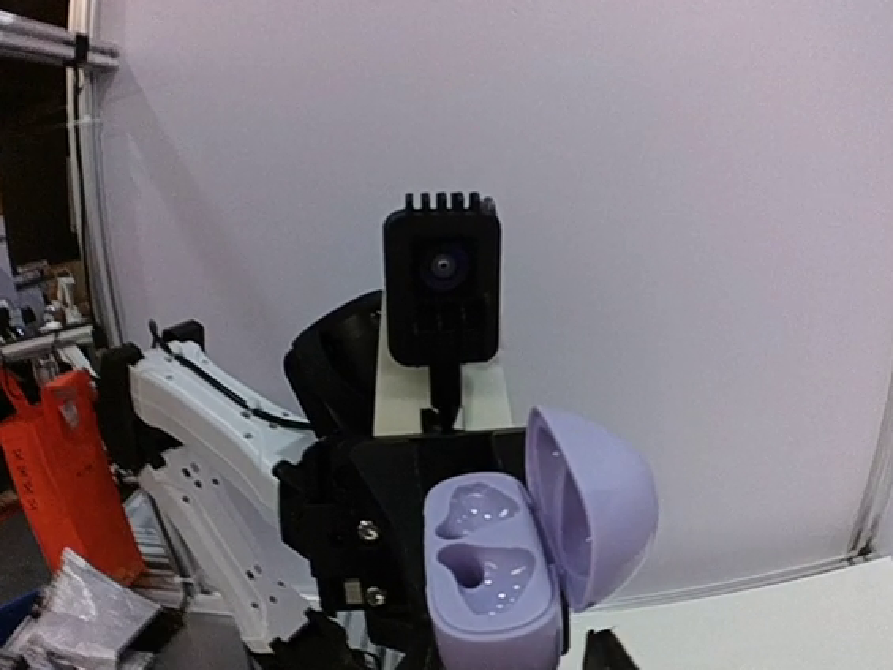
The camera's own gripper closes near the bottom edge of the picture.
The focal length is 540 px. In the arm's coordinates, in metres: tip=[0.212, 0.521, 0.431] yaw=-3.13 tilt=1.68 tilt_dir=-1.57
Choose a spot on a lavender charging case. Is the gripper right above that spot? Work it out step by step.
Lavender charging case: pixel (511, 545)
Spot straight below the gripper: (514, 655)
Offset right in the image ~ 0.001 m
Offset up in the image ~ -0.002 m
Image right, in the arm's axes = (cos(yaw), sin(yaw)) = (cos(-3.13), sin(-3.13)) = (-1.000, -0.012)
Image up, in the arm's axes = (-sin(yaw), cos(yaw)) = (0.012, -1.000)
Move = offset right * image right + offset up * image up = 0.001 * (-1.000, -0.012) + (-0.002) * (0.012, -1.000) = (-0.001, 0.002) m
Target = tip + move = (0.212, 0.521) + (-0.001, 0.002) = (0.211, 0.523) m
Length of the move = sqrt((-0.001)**2 + 0.002**2) = 0.002 m
Lined up (within 0.02 m)? 0.002 < 0.02, so yes
